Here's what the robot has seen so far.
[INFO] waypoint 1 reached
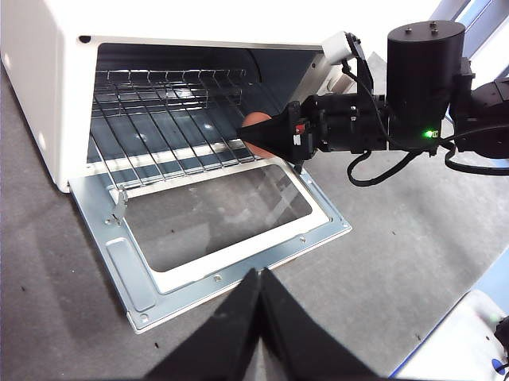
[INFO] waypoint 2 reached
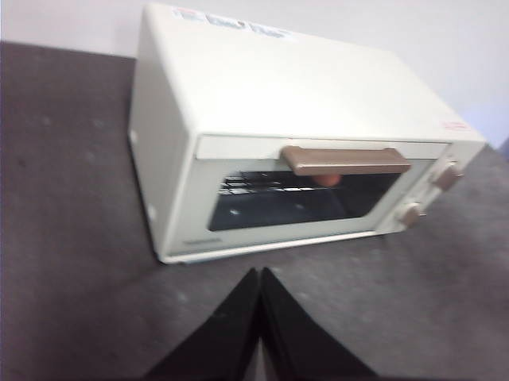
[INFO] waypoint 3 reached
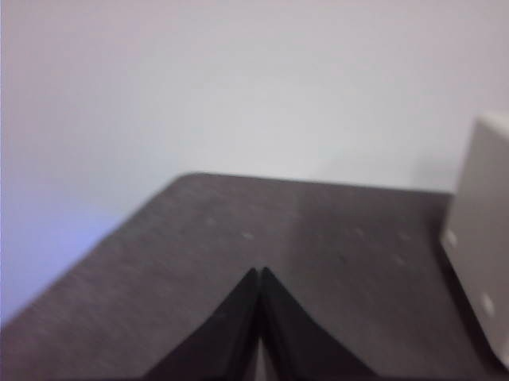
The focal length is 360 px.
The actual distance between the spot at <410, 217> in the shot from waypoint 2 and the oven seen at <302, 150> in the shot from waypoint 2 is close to 258 mm.
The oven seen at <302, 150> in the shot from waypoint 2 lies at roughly 311 mm from the camera.
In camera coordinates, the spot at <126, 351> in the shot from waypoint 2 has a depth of 334 mm.
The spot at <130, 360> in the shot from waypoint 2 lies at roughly 329 mm from the camera.
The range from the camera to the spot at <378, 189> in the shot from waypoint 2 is 444 mm.
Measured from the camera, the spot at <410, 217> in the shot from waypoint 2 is 494 mm away.
